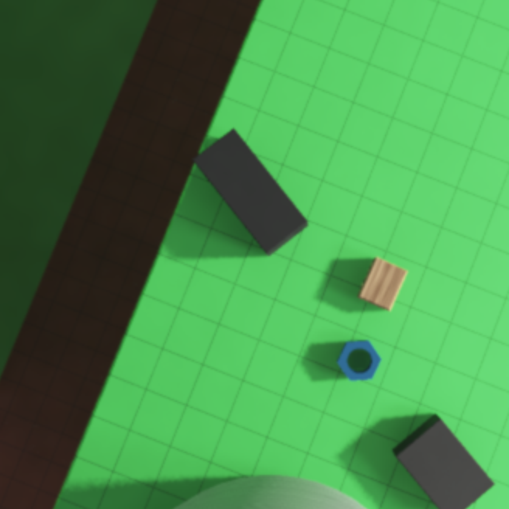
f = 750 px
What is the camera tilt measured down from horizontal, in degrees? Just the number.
85
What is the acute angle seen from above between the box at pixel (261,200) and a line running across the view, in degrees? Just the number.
52
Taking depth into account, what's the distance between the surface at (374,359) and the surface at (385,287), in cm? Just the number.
4.8
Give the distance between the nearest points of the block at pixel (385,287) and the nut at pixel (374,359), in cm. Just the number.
2.3
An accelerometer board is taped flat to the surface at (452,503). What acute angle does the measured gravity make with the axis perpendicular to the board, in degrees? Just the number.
0
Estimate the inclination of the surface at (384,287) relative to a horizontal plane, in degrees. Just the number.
0
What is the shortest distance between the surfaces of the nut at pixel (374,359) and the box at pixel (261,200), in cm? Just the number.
7.8
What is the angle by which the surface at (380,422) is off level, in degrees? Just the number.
0
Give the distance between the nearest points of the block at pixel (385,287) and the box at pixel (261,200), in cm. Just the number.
5.0
